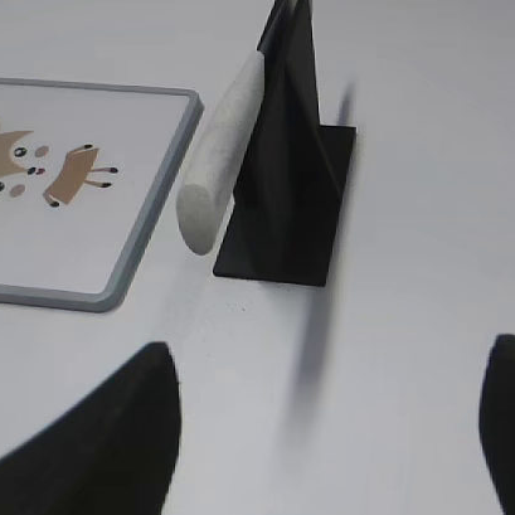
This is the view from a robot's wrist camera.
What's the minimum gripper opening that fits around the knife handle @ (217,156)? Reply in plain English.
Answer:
The true width of the knife handle @ (217,156) is 2.4 centimetres.
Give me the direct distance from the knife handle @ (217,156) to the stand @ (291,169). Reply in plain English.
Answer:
The segment joining the knife handle @ (217,156) and the stand @ (291,169) has a length of 13.4 centimetres.
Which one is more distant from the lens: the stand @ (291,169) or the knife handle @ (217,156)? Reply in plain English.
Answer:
Measured from the camera, the farther of the stand @ (291,169) and the knife handle @ (217,156) is the stand.
